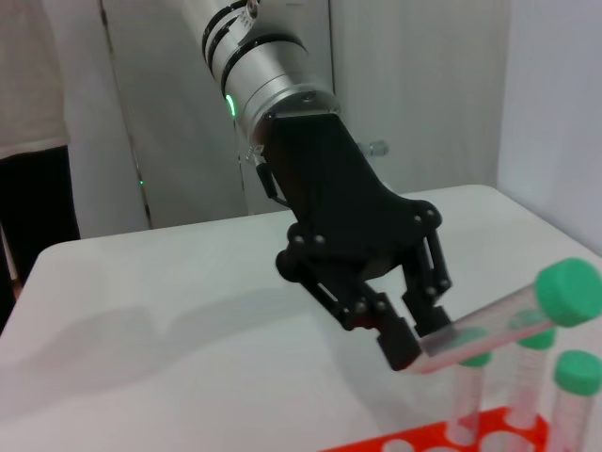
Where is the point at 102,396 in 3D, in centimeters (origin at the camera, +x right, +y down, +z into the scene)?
(-16.3, 13.5, 45.7)

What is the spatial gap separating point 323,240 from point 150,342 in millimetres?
299

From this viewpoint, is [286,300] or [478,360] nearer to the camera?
[478,360]

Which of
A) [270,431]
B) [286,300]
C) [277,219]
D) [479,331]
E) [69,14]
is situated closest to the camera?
[479,331]

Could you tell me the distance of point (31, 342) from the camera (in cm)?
53.0

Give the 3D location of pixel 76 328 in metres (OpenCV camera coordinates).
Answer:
(-0.220, 0.096, 0.547)

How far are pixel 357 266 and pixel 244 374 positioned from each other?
22.9 cm

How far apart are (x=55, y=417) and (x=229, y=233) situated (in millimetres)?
331

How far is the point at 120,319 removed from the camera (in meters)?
0.556

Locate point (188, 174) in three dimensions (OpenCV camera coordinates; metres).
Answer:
(-0.438, -0.195, 2.102)

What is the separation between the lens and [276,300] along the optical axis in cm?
57.5

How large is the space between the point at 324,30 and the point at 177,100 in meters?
0.558

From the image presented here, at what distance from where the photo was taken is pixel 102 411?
1.453 feet

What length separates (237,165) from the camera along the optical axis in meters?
2.164

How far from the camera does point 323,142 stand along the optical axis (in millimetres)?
311

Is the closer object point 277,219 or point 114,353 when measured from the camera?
point 114,353

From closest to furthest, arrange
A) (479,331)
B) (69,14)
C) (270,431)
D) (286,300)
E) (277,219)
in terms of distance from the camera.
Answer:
1. (479,331)
2. (270,431)
3. (286,300)
4. (277,219)
5. (69,14)

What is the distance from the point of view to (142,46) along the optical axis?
1874 mm

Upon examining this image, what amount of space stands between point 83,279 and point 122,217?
1.489 metres

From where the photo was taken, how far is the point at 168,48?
6.252 feet

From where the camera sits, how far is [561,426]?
0.283 meters

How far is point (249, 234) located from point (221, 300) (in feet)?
0.520
